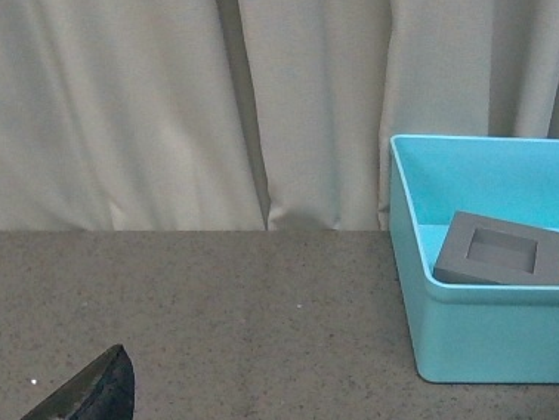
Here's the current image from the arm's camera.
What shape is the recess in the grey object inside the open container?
The recess is rectangular.

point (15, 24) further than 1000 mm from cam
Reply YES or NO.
NO.

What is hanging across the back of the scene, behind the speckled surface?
It is a pale curtain hanging in folds.

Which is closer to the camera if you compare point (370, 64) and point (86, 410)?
Point (86, 410).

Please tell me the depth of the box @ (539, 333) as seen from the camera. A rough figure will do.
399 mm.

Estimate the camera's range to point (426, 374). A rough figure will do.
435 mm.

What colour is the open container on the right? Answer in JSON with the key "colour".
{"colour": "light blue"}

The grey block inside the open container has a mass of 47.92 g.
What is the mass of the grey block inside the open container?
The grey block has a mass of 47.92 g.

